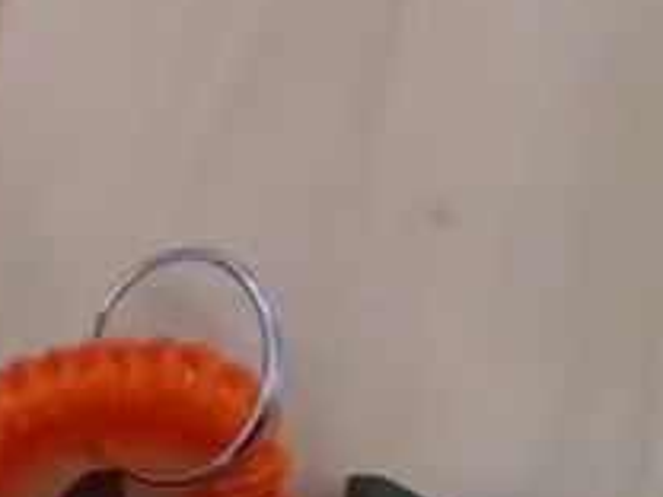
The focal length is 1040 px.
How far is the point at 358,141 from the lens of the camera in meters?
0.112

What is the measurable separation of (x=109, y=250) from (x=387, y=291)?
0.093 ft

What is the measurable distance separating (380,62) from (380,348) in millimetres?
31

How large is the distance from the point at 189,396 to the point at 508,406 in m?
0.034

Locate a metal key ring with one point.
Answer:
[269, 367]

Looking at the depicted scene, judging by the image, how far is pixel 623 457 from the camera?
10.8cm

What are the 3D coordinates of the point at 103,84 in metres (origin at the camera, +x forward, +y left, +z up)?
(0.107, 0.024, 0.017)

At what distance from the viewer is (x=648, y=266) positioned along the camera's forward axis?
0.115m

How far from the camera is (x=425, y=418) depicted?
10.5 cm

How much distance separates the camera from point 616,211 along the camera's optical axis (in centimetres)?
11.6

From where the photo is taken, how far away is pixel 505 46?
0.390 ft

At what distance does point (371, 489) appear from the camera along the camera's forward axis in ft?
0.330

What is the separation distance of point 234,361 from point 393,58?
0.039 m

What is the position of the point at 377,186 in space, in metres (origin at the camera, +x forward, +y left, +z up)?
(0.111, -0.004, 0.006)

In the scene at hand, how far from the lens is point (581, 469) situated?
0.351ft
